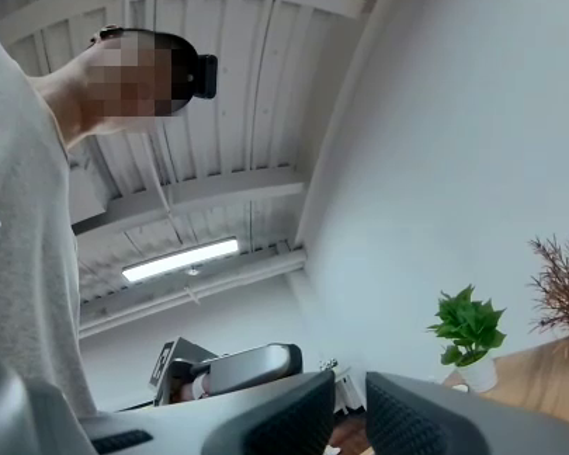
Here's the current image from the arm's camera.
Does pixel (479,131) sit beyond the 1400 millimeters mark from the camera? no
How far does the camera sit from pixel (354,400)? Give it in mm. 2104 millimeters
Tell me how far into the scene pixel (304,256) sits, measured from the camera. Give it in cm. 316.6 centimeters
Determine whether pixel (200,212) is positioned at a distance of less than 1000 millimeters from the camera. no
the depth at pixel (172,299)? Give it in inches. 106.3 inches
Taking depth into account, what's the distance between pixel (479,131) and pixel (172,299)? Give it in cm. 340.8 centimeters
